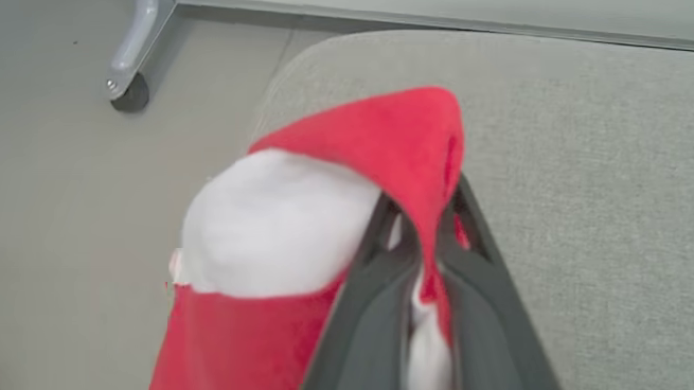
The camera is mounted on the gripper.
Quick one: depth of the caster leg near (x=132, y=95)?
~83.8cm
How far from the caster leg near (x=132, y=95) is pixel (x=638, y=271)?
~77.4cm
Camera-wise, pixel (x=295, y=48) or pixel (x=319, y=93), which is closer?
pixel (x=319, y=93)
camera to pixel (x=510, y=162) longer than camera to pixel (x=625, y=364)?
yes
